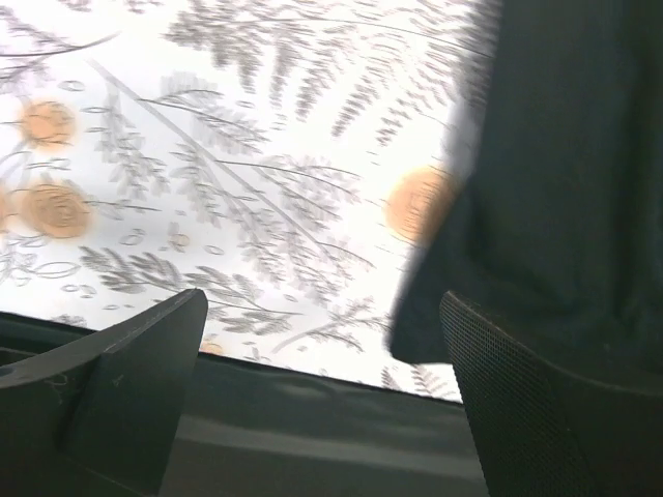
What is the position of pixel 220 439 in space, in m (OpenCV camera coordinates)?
(-0.065, 0.118, 0.254)

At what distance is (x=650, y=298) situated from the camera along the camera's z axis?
22.5 cm

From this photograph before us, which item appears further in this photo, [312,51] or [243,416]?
[243,416]

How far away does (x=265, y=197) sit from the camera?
19.3cm

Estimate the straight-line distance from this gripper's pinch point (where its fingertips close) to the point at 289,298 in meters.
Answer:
0.070

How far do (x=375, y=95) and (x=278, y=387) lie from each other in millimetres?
169

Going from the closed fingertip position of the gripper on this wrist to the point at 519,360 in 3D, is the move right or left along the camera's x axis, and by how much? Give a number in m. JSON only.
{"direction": "right", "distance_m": 0.045}

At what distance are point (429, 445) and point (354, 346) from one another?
0.102 m

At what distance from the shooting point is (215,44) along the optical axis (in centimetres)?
16.5

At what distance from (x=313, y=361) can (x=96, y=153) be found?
0.504 feet

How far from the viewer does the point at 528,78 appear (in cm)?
17.4

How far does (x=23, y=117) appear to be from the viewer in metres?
0.169

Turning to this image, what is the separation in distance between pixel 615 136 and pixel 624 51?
37mm

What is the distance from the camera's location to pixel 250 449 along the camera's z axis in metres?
0.260

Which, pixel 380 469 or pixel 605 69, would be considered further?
pixel 380 469

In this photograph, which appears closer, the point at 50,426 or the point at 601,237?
the point at 50,426

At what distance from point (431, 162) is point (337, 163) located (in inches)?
1.79

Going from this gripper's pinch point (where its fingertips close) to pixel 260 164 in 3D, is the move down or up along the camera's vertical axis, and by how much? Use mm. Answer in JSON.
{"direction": "up", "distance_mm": 59}

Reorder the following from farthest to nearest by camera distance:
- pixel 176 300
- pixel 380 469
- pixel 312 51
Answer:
pixel 380 469
pixel 312 51
pixel 176 300

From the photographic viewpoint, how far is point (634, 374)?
0.253 ft

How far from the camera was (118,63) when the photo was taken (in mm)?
165

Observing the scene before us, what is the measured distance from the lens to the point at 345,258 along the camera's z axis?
0.690 feet

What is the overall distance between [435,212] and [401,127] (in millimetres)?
47

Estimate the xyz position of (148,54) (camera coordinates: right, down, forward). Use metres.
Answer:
(-0.071, -0.081, 0.164)

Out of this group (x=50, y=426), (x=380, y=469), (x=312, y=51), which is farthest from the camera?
(x=380, y=469)

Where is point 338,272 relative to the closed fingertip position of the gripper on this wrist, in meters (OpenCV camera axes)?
(0.009, -0.007, 0.064)

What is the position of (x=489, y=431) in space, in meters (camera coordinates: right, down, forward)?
(0.044, 0.048, 0.107)
